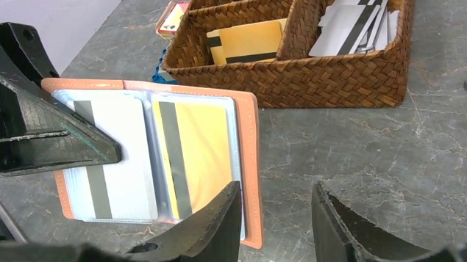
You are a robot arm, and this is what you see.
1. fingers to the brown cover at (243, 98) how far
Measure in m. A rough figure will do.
0.06
